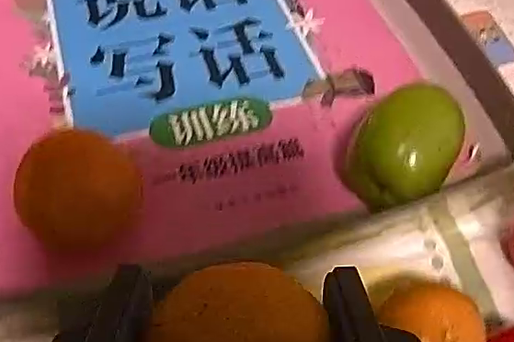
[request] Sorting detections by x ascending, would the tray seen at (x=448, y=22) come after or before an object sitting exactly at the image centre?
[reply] after
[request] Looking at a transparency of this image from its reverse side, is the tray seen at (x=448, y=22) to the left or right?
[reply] left
